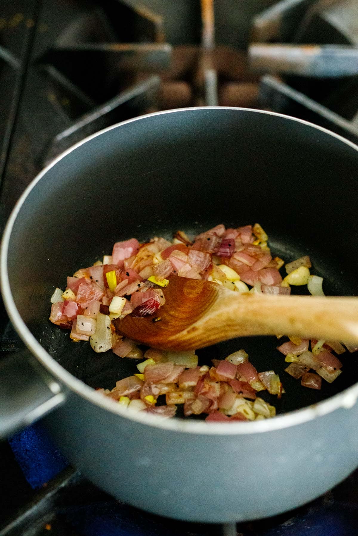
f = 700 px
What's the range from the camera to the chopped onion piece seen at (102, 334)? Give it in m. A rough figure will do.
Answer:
0.34 m.
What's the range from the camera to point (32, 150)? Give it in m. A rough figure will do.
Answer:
0.42 m.
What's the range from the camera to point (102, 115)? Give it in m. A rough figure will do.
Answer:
0.41 m.
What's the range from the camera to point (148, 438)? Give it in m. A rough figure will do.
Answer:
0.24 m.
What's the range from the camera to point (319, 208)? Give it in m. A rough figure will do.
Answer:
0.36 m.
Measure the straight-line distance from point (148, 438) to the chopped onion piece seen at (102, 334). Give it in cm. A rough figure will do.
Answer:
11 cm.
